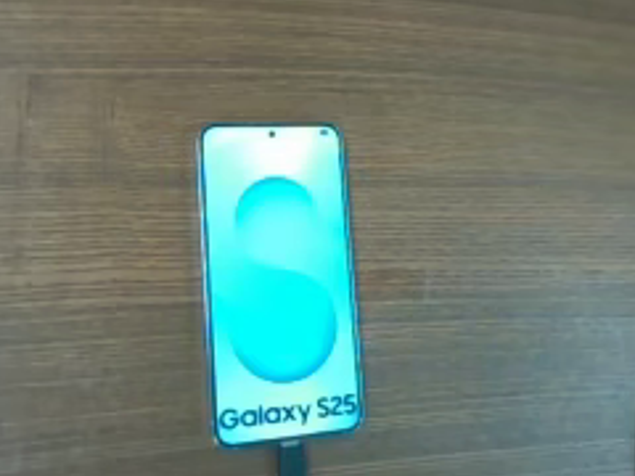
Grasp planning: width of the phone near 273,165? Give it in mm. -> My estimate is 69 millimetres.
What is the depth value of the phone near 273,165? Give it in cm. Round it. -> About 41 centimetres.
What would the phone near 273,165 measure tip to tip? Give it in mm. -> Somewhere around 143 millimetres.
